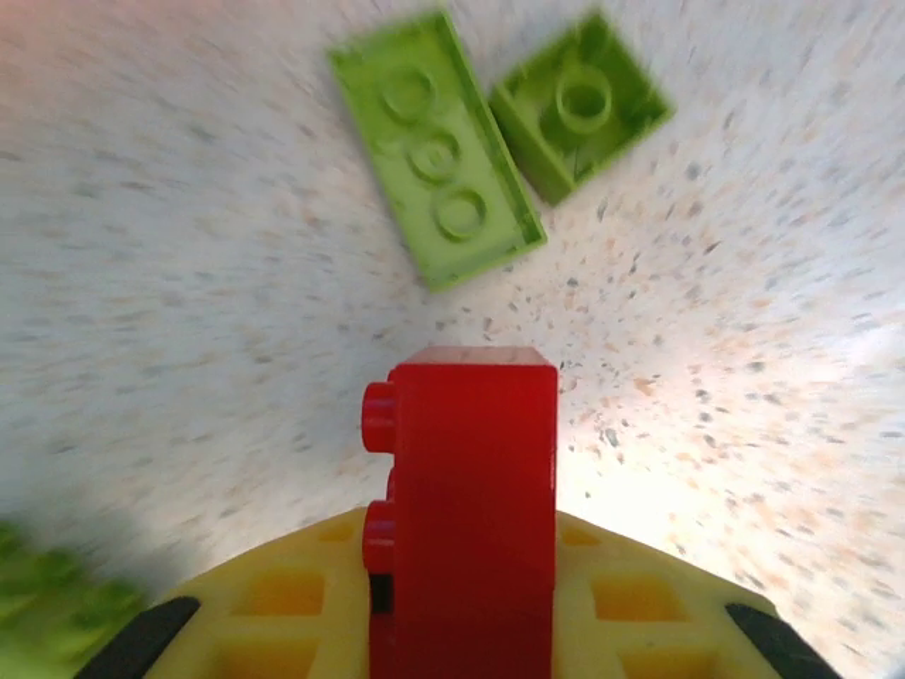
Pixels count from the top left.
How wide does the hand have to open to take the green brick at (580, 102), in cm?
=> 3.5 centimeters.
Range to the green brick at (580, 102), in cm?
=> 13.2 centimeters.
Work out how far the small red hard-plastic lego brick at (460, 531) is from the camera's viewpoint. [cm]
=> 6.7 centimeters.
